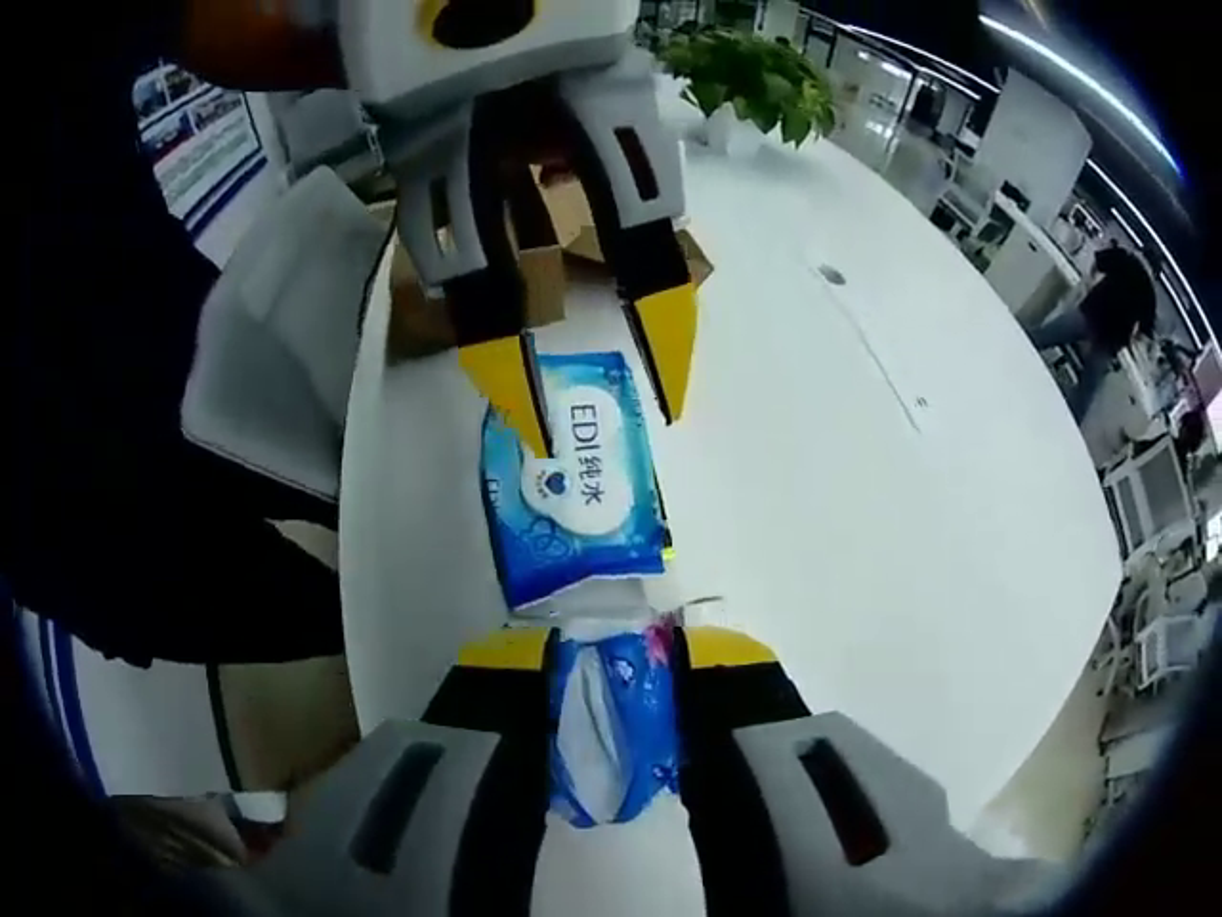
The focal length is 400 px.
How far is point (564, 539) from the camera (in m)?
0.25
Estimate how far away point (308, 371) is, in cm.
32.2
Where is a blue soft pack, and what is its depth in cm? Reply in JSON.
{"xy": [575, 516], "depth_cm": 25.7}
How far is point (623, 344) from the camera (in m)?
0.37
